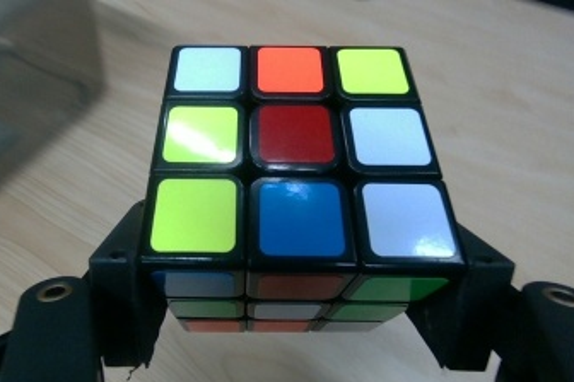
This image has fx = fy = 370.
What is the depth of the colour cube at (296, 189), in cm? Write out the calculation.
Real size ≈ 5.7 cm
Edge pixels: (147, 189), (445, 189)
Apparent size = 445 - 147 = 298 px
Distance from the camera = focal length * real size / apparent size = 370 * 5.7 / 298 = 7.1 cm
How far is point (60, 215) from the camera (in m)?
0.216
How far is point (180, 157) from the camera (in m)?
0.074
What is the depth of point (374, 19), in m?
0.358
